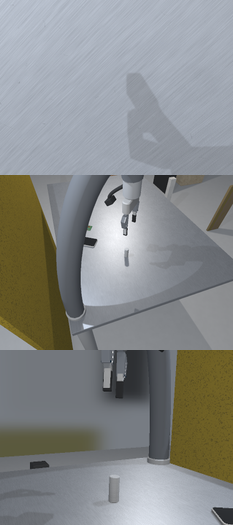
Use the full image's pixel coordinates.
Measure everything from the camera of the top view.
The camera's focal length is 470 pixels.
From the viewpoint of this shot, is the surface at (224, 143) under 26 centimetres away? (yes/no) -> no
